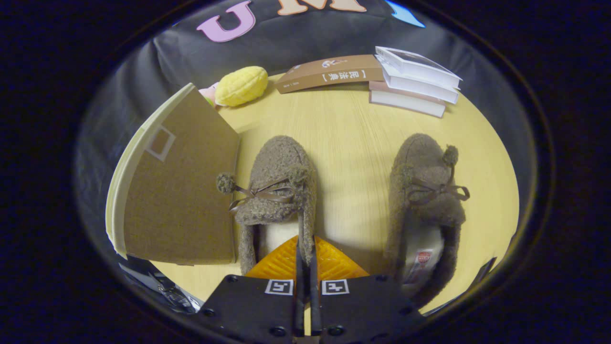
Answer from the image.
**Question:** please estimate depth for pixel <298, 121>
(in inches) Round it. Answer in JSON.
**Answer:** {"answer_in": 11}

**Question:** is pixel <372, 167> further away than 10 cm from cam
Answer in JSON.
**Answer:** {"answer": true}

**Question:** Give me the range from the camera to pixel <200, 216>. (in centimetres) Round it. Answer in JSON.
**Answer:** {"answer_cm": 14}

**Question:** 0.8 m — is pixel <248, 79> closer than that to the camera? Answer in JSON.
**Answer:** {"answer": true}

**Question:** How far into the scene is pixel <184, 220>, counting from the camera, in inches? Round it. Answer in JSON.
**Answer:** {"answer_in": 5}

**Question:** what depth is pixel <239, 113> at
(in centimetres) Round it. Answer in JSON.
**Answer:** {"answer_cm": 37}

